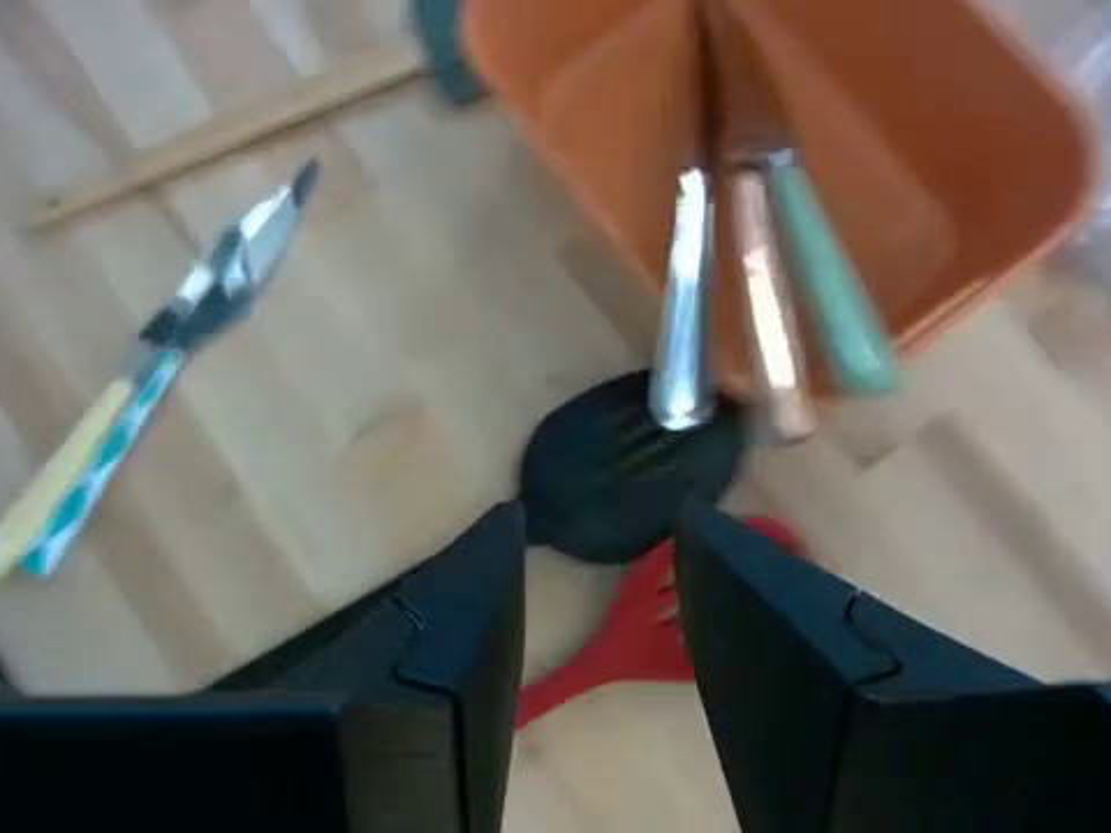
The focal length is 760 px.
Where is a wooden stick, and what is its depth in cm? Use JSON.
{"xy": [369, 72], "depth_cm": 35.9}
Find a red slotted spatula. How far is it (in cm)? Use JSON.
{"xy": [630, 651], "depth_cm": 29.8}
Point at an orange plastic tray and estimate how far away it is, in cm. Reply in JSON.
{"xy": [929, 119], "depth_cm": 29.4}
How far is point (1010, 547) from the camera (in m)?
0.300
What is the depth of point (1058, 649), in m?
0.294
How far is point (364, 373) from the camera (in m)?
0.342
